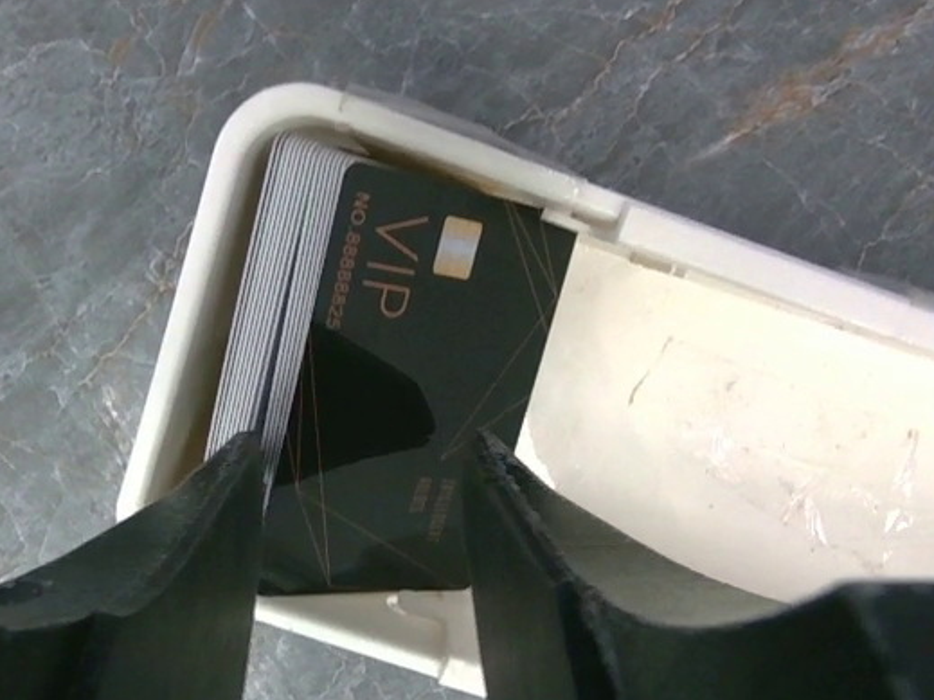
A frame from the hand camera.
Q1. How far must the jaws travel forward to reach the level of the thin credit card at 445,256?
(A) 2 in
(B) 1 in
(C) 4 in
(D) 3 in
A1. B

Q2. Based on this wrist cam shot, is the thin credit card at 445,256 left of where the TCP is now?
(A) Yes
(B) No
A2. B

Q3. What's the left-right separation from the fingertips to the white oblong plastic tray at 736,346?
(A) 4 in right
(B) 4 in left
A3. A

